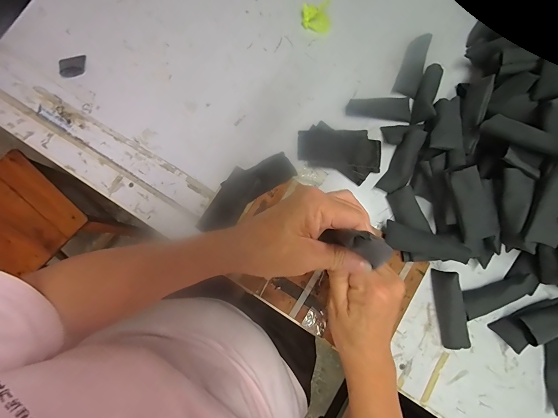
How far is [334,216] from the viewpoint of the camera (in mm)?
188

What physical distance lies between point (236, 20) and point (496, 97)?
45.2cm

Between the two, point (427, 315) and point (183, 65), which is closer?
point (427, 315)

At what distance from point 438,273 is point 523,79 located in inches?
11.53

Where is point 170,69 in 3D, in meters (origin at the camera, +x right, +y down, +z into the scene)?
(-0.192, -0.247, 0.479)

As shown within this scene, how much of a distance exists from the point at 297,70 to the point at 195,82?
0.182 metres

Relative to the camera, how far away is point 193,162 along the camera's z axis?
1.460ft

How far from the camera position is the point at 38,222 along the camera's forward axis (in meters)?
0.736

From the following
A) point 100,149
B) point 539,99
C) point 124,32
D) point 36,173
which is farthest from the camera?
point 36,173

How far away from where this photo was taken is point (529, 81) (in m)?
0.366

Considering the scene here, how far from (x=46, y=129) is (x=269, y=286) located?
456 mm

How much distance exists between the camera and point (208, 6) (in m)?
0.515

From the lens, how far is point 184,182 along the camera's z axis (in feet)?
1.446

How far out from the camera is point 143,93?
0.470 metres

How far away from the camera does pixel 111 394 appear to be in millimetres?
183

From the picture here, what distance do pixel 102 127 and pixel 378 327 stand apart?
0.503 m

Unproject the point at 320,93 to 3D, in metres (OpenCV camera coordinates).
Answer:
(0.071, -0.200, 0.468)

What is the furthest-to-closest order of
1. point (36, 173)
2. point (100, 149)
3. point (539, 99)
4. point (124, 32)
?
1. point (36, 173)
2. point (124, 32)
3. point (100, 149)
4. point (539, 99)

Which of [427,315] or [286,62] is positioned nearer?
[427,315]

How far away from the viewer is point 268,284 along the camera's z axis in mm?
397

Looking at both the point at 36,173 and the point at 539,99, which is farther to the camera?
the point at 36,173

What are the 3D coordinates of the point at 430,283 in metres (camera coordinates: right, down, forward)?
(0.227, 0.112, 0.406)

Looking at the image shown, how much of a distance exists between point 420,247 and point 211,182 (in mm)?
327
